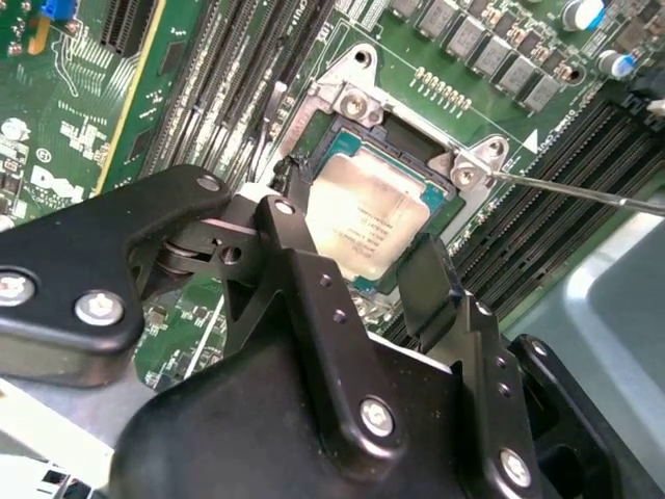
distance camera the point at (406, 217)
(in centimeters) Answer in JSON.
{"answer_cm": 15.2}

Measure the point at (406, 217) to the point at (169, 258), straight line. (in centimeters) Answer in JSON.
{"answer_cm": 8.6}

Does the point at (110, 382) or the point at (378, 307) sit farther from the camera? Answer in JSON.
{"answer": "point at (378, 307)"}

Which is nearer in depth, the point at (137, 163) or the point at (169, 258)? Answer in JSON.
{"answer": "point at (169, 258)"}

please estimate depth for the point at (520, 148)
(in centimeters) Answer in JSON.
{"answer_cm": 14.6}

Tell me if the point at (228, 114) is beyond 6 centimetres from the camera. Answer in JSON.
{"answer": true}

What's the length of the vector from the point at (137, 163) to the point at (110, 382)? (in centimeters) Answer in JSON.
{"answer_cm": 9.8}

